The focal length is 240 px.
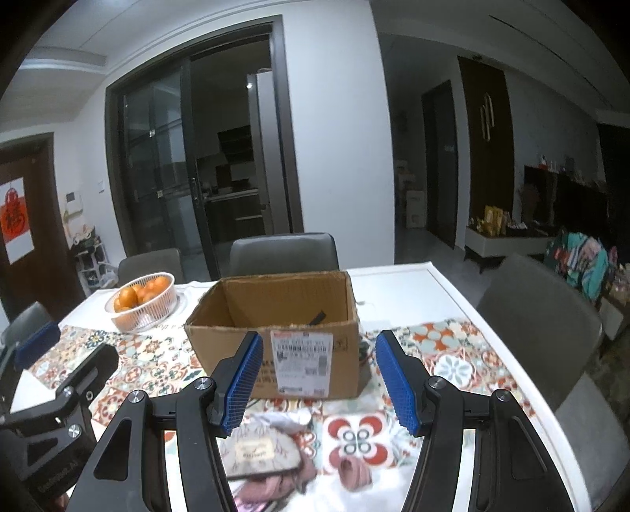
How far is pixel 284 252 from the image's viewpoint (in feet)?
2.592

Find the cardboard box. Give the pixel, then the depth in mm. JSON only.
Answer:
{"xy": [276, 311], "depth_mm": 435}

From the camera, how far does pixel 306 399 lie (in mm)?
338

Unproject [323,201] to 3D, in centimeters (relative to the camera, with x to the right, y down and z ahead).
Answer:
(3.3, -43.5, 146.9)

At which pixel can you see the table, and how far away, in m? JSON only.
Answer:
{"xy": [420, 297], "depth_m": 0.575}

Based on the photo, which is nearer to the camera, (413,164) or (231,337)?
(231,337)

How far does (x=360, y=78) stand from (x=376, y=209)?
2.845 ft

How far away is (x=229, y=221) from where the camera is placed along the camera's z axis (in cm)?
343.1

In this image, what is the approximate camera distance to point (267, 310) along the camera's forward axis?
43.5cm

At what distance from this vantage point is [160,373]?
1.292 ft

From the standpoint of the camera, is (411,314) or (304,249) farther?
(304,249)

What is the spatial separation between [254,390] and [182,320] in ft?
1.194

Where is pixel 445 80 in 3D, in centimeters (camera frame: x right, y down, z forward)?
(149.9, -225.8, 191.2)

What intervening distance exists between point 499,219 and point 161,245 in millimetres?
3120

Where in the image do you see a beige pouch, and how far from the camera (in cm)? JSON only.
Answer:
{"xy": [262, 453], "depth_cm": 22.4}

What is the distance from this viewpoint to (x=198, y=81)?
90.85 inches

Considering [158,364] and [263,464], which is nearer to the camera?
[263,464]

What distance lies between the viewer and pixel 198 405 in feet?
0.207

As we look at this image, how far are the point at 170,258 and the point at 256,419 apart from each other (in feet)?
2.538

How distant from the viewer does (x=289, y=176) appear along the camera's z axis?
1.413 m
